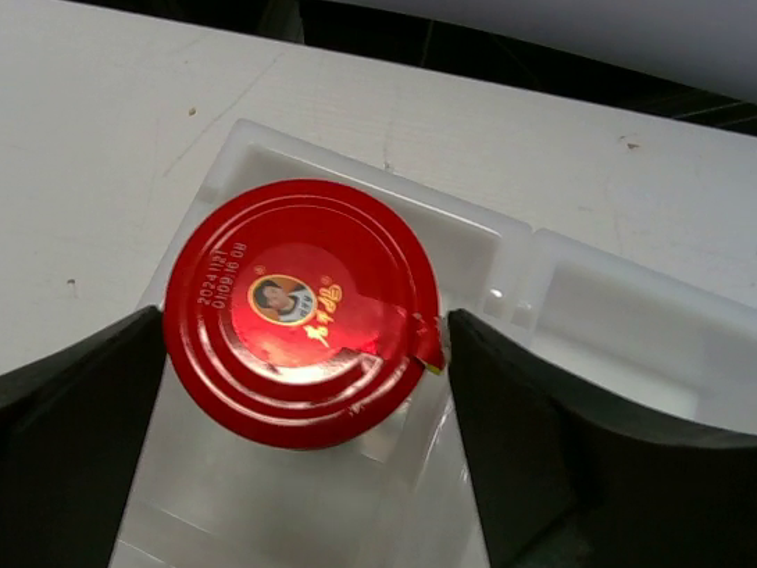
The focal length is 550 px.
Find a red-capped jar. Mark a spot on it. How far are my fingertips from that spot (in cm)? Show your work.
Where the fingertips would meet: pixel (305, 321), depth ≈ 14.9 cm
Red-capped jar: pixel (302, 307), depth ≈ 12.8 cm
Forward = object depth - fingertip depth = 12.8 - 14.9 = -2.1 cm
Right of the fingertips ≈ 0.0 cm
Down from the fingertips ≈ -0.6 cm
Total distance = sqrt(forward^2 + right^2 + down^2) = sqrt((-2.1)^2 + 0.0^2 + (-0.6)^2) = 2.2 cm
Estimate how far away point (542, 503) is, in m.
0.086
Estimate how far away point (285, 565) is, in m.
0.231
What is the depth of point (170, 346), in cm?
12.7
